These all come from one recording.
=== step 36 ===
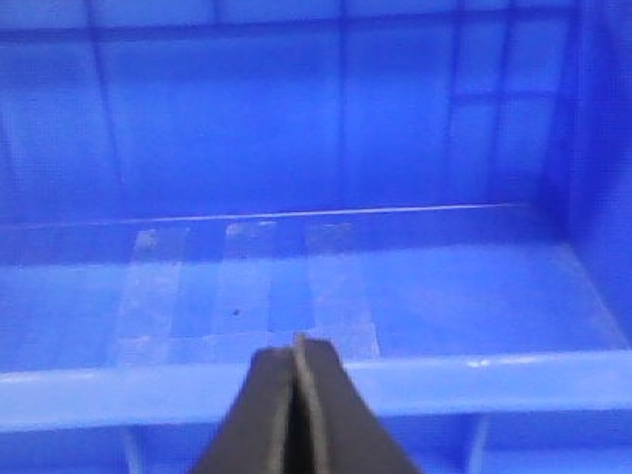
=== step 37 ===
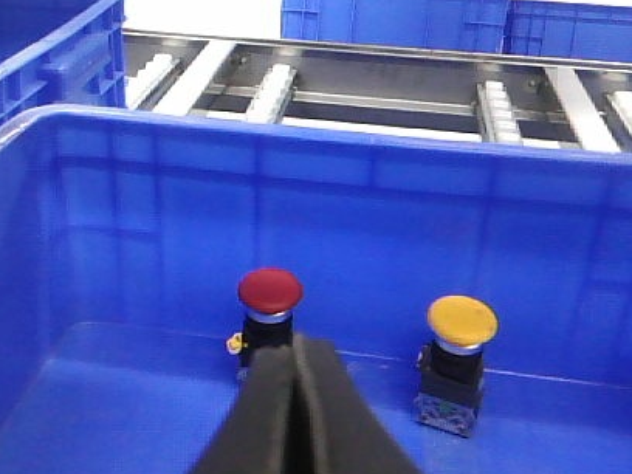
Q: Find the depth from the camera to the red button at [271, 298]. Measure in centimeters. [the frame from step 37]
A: About 43.2 cm
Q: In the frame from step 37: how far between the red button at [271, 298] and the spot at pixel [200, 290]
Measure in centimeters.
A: About 7.8 cm
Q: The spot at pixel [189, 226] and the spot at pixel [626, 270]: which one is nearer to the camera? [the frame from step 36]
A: The spot at pixel [626, 270]
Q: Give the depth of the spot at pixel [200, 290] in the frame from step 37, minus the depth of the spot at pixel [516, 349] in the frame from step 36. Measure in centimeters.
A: 12.1 cm
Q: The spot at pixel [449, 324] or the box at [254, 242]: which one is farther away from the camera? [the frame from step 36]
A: The box at [254, 242]
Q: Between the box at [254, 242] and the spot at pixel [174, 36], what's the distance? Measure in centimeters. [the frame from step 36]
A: About 12.6 cm
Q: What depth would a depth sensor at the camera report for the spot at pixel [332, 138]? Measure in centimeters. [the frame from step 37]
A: About 43.0 cm
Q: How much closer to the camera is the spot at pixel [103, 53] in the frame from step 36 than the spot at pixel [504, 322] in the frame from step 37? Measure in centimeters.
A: 7.0 cm
